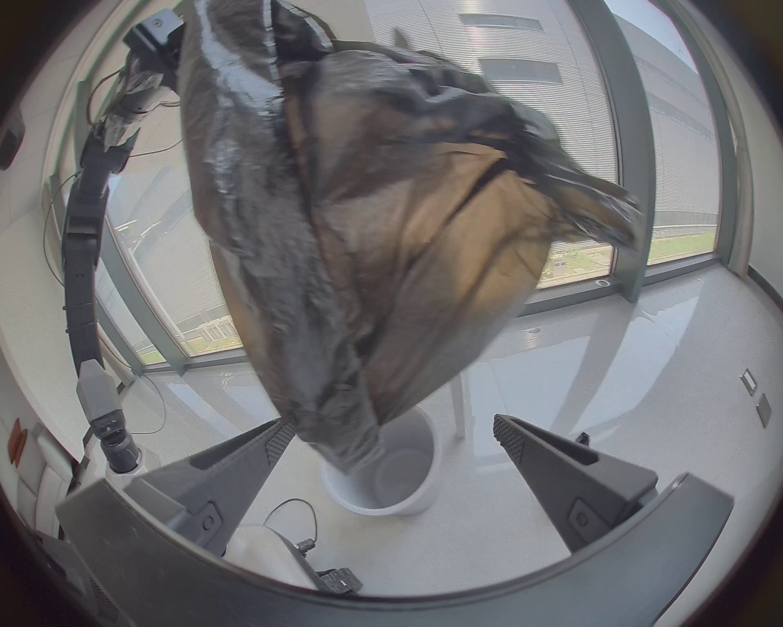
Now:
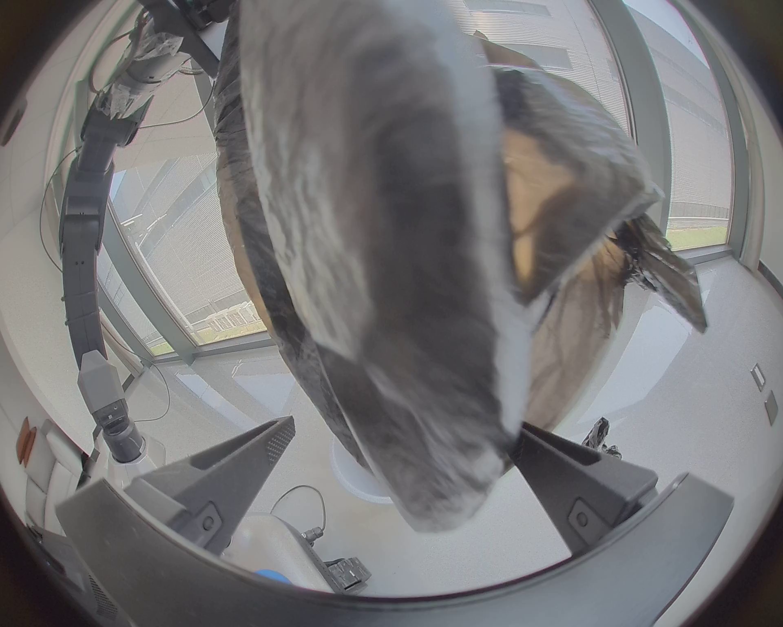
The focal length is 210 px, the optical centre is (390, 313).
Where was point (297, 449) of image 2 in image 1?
[289, 463]
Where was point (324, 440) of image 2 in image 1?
[314, 454]
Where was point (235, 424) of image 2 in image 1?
[226, 437]
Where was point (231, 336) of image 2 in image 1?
[222, 348]
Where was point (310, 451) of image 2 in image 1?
[301, 464]
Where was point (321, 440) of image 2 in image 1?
[312, 454]
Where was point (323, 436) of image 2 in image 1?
[314, 450]
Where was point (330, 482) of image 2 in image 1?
[321, 495]
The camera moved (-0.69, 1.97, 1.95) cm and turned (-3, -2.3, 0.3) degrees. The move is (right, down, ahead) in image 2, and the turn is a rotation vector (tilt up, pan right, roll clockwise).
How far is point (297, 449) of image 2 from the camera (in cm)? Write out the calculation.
Match in image 1: (289, 463)
Lens distortion: too large to triangulate
Estimated depth ≈ 58.0 cm
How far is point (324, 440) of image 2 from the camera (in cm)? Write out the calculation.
Match in image 1: (314, 454)
Lens distortion: too large to triangulate
Estimated depth ≈ 58.9 cm
